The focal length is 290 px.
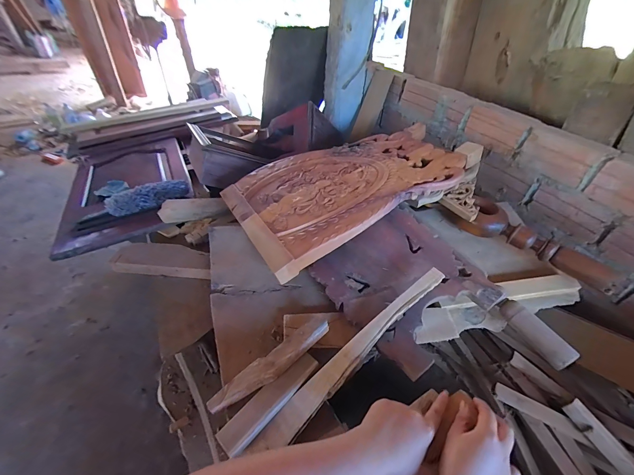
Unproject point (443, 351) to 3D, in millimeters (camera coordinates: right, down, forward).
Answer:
(332, 302, 773)

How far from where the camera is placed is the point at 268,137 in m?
1.106

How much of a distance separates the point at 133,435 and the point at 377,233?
1.265 meters

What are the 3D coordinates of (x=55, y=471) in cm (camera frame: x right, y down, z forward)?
(-104.2, 93.3, 116.8)

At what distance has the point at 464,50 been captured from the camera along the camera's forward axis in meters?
1.069

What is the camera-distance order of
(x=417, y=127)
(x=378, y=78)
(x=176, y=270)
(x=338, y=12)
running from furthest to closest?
(x=378, y=78)
(x=338, y=12)
(x=417, y=127)
(x=176, y=270)

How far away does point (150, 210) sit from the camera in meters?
0.862

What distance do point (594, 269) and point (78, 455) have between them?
1.774 meters

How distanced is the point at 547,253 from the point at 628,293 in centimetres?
25.1

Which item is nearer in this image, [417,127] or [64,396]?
[417,127]

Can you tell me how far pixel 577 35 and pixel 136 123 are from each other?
165.1 cm

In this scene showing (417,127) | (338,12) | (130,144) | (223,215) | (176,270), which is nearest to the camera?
(176,270)

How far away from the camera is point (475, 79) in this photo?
1102mm

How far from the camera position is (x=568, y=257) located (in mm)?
637

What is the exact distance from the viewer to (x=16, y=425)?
1153mm

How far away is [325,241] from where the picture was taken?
0.557 meters

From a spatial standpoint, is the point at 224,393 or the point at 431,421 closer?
the point at 431,421

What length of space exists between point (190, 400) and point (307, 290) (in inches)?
14.44

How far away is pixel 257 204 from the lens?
2.232ft

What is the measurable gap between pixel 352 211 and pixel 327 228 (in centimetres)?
6.8

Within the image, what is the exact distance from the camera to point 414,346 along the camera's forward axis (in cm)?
50.0

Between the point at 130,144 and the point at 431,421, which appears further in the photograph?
the point at 130,144

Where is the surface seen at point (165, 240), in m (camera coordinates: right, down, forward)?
(-0.430, 0.007, 0.832)
